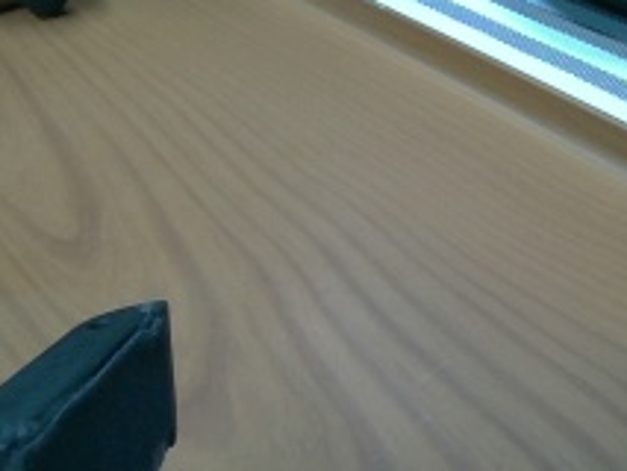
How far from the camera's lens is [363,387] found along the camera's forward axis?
0.491 ft

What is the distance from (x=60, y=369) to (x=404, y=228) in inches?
4.96

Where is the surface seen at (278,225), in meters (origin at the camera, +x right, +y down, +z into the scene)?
(-0.010, -0.003, 0.192)

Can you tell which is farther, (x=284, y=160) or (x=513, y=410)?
(x=284, y=160)

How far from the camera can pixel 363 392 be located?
14.9 centimetres

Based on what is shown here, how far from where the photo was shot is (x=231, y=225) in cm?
19.5

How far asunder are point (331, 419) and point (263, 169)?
94 millimetres

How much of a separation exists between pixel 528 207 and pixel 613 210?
0.024m

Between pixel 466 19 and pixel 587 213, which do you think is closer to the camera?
pixel 587 213

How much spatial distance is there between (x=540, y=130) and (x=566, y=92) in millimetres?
31

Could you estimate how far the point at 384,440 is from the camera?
139mm

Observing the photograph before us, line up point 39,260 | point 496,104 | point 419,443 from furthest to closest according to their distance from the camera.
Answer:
point 496,104 > point 39,260 > point 419,443

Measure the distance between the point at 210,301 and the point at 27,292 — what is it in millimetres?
53

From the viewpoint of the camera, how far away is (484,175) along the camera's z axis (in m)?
0.195

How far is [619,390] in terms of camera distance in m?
0.139

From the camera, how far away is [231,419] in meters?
0.149

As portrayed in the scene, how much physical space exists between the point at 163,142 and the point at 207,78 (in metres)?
0.039

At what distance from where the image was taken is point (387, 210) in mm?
190

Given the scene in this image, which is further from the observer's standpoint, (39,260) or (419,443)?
(39,260)

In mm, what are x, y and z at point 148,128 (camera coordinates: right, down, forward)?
(-57, -37, 235)

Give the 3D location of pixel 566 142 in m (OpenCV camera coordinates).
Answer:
(0.082, -0.030, 0.200)

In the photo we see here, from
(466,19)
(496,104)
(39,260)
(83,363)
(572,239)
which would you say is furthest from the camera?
(466,19)

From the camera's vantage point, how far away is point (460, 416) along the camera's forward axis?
14.1 centimetres
